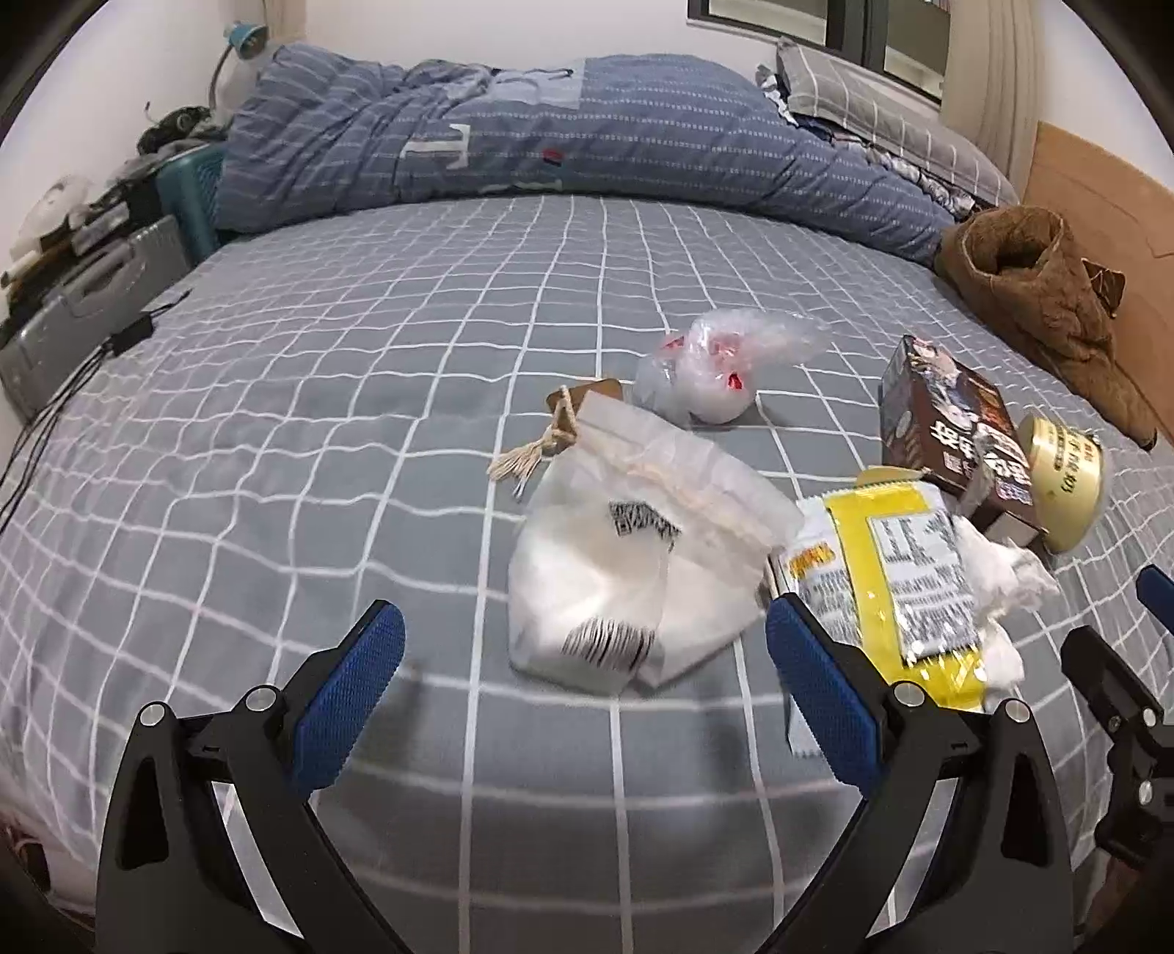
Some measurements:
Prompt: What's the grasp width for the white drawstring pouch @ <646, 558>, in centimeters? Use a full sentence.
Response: The width of the white drawstring pouch @ <646, 558> is 9 cm.

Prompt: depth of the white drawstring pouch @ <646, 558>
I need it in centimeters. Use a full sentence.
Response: The white drawstring pouch @ <646, 558> has a depth from the camera of 15 cm.

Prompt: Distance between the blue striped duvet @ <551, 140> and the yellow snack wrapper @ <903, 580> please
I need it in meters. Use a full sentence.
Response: The blue striped duvet @ <551, 140> and the yellow snack wrapper @ <903, 580> are 0.75 m apart.

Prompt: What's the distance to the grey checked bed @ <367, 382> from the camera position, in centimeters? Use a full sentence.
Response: The grey checked bed @ <367, 382> has a depth from the camera of 26 cm.

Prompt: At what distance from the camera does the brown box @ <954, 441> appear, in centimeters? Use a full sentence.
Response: The estimated depth of the brown box @ <954, 441> from the camera is 17 cm.

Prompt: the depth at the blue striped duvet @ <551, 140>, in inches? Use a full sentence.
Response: The blue striped duvet @ <551, 140> appears at a camera distance of 23 in.

